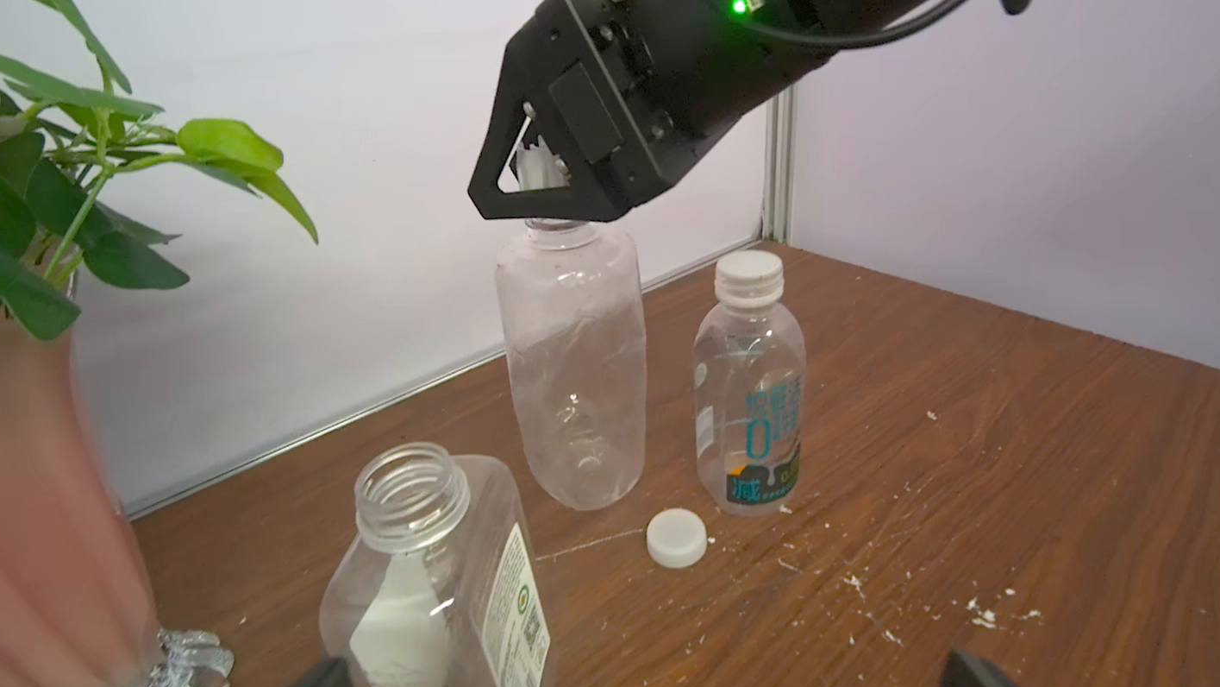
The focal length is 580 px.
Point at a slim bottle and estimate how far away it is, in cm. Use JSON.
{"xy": [752, 349], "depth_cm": 34.3}
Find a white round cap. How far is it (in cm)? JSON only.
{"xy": [677, 539], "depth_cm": 37.7}
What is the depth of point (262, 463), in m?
0.499
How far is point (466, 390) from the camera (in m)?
0.564
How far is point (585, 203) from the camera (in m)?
0.219
